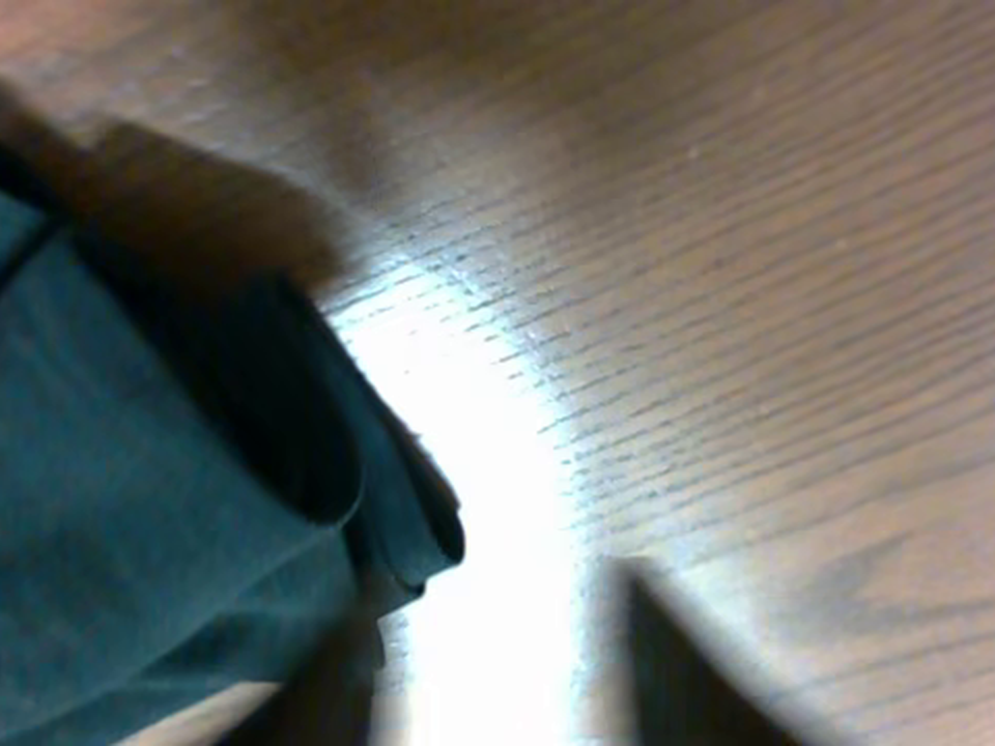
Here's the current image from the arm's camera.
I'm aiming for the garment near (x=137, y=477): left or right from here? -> left
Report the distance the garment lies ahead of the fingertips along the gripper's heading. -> about 2 cm
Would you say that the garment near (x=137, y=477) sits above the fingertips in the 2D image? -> yes
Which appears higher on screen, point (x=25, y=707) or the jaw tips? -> the jaw tips
